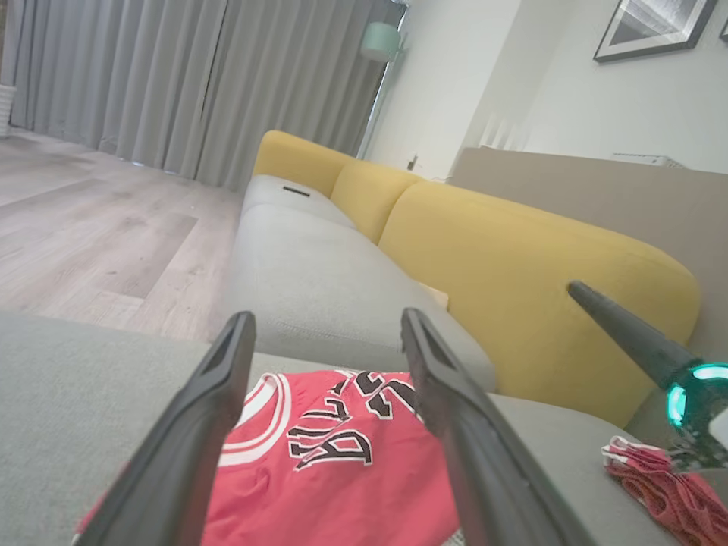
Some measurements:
Q: So how far away from us is the surface at 372,434 in this picture in meters? Roughly is fine.
A: ~0.3 m
Q: Measure the straight-line distance from the surface at 372,434 to the surface at 234,396. Measure in meters. Roughly is fine.
A: ~0.2 m
Q: Is the gap between the camera and the surface at 234,396 smaller than 0.1 m? (Y/N)
A: Y
Q: Distance of the surface at 46,36 relative to the surface at 315,452 in meters? Roughly is fine.
A: ~4.1 m
Q: The surface at 672,139 and the surface at 315,452: which is further from the camera?
A: the surface at 672,139
Q: From this vantage point, how far off is the surface at 46,36 in meters? Roughly is fine.
A: ~2.7 m
